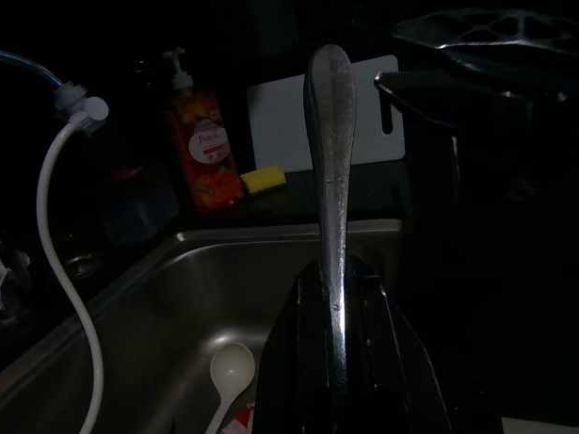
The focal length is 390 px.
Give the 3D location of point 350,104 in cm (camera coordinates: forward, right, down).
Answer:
(11.1, 1.8, -3.3)

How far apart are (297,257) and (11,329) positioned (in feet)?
1.206

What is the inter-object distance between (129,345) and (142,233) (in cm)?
17.7

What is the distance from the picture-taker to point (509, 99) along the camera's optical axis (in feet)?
0.422

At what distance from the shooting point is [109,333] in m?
0.487

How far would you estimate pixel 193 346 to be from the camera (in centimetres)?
62.5

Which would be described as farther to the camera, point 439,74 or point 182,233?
point 182,233

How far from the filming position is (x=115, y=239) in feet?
1.975

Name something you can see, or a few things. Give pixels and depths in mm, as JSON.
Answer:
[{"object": "metal utensil handle", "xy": [330, 163], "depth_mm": 106}]

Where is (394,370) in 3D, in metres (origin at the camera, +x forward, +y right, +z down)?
(0.068, 0.019, 0.028)

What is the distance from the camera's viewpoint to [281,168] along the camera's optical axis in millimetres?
790

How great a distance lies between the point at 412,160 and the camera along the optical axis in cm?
70.4

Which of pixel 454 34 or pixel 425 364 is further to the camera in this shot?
pixel 454 34

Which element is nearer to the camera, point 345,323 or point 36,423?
point 345,323

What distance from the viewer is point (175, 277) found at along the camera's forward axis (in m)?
0.598

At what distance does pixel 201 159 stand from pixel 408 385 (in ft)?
1.953

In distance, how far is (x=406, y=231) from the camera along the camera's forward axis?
48.6 centimetres

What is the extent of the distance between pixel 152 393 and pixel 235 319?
17.0 cm
